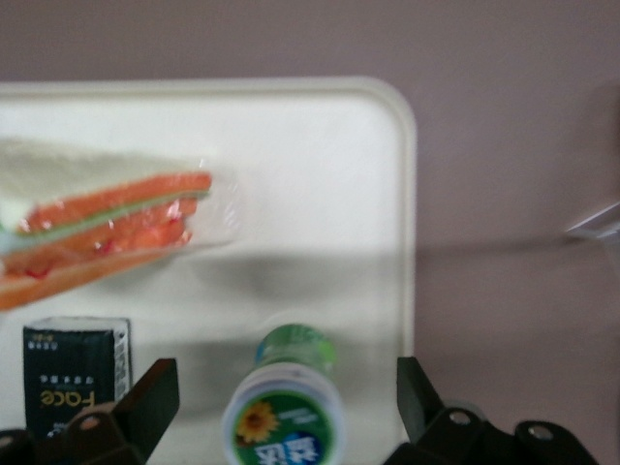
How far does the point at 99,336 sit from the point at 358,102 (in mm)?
212

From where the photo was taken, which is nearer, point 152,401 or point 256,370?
point 152,401

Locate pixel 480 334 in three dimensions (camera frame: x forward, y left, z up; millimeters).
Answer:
(246, -110, -67)

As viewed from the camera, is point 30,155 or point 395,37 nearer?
point 30,155

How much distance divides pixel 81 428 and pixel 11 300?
7.7cm

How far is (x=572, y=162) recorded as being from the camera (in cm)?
23.5

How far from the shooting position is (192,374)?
0.815ft

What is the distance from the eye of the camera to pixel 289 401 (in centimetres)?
16.1

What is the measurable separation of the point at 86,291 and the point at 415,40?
0.266 meters

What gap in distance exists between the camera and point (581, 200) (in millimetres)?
237

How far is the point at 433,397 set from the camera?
0.352 ft

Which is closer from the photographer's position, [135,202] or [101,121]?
[135,202]

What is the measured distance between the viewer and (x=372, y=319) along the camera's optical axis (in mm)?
244

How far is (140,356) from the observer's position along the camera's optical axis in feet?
0.814

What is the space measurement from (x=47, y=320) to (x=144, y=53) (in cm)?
18.1

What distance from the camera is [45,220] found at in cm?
14.4

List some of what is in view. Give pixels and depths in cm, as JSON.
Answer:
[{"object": "cream-white tray", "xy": [321, 173], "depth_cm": 23.7}, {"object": "green gum", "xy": [289, 407], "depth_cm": 16.1}]

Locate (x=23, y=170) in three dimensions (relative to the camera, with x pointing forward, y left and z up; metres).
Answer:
(0.173, 0.136, 0.029)
